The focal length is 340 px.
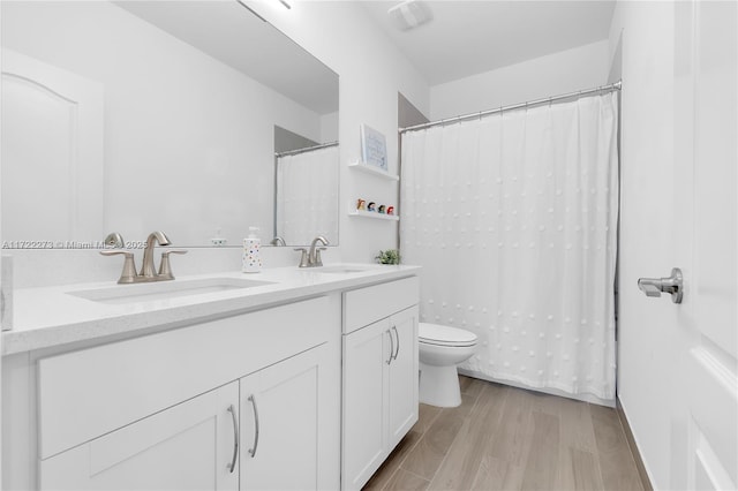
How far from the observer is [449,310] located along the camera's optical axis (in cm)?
254

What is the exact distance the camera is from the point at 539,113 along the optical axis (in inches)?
88.3

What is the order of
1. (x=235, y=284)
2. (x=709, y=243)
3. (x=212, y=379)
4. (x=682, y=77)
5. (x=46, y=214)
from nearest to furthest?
1. (x=709, y=243)
2. (x=682, y=77)
3. (x=212, y=379)
4. (x=46, y=214)
5. (x=235, y=284)

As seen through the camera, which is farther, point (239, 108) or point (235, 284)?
point (239, 108)

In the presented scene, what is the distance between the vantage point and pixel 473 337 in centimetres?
207

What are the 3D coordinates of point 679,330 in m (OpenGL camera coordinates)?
(0.58, -0.16, -0.65)

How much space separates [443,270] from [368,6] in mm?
1875

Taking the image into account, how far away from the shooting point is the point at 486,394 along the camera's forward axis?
88.3 inches

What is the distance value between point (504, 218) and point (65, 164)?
2.24 m

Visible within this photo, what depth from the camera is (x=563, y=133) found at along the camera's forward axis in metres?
2.17

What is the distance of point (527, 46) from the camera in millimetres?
2662

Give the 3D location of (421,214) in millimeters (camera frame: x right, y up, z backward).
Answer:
(405, 236, -2662)

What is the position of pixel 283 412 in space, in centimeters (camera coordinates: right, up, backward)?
(-24, -47, -98)

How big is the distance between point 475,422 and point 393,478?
0.66 metres

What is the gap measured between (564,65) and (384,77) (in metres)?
1.46

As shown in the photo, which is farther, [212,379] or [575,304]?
[575,304]

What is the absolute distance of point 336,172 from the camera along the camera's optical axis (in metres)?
2.03

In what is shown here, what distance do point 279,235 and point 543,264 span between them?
5.41 feet

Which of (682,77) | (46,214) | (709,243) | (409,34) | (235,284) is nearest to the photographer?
(709,243)

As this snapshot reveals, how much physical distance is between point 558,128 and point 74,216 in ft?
8.08

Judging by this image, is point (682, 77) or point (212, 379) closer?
point (682, 77)

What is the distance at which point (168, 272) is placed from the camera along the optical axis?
3.81ft

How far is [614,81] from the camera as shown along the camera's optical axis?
2.29 m
